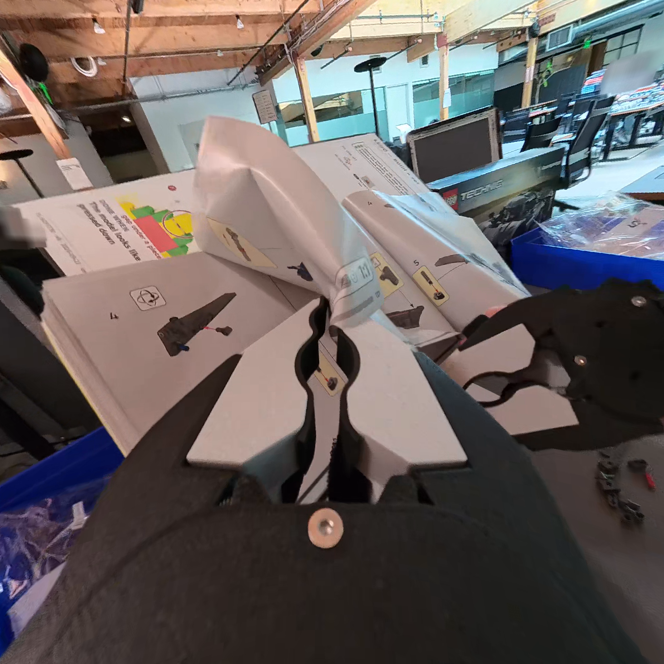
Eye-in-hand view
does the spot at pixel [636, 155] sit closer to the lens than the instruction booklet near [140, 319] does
no
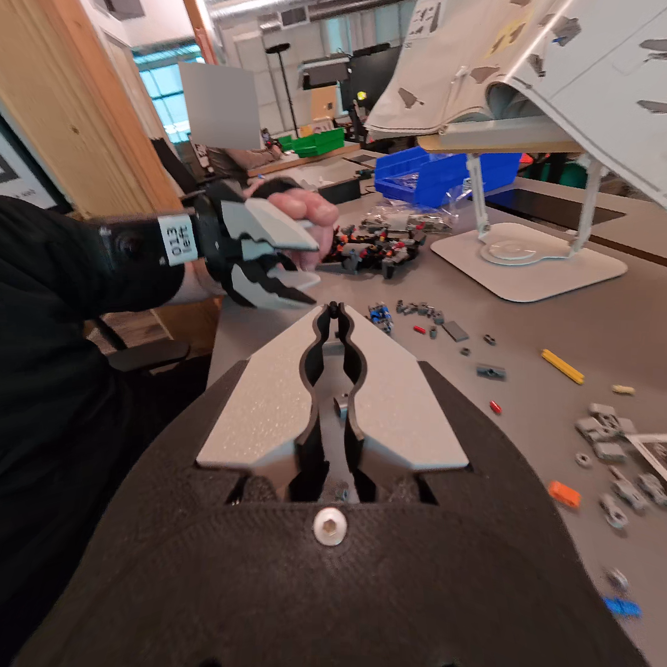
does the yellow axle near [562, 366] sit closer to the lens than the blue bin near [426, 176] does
yes
